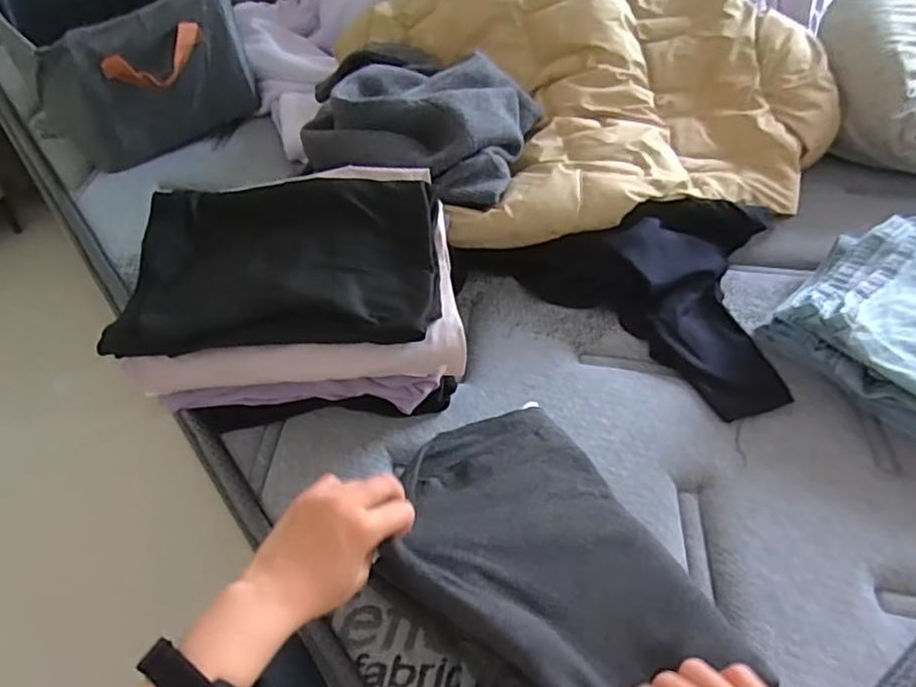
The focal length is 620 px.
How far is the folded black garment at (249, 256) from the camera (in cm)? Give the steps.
Edges: (102, 333), (441, 314)
Physical span: about 30.3 cm
Span in the image = sqrt((441 - 102)^2 + (333 - 314)^2) = 340 px
Distance = focal length * physical span / span in the image = 620 * 30.3 / 340 = 55.3 cm
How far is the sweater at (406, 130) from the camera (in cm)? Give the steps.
Edges: (317, 87), (529, 137)
Physical span: about 24.0 cm
Span in the image = sqrt((529 - 317)^2 + (137 - 87)^2) = 218 px
Distance = focal length * physical span / span in the image = 620 * 24.0 / 218 = 68.3 cm
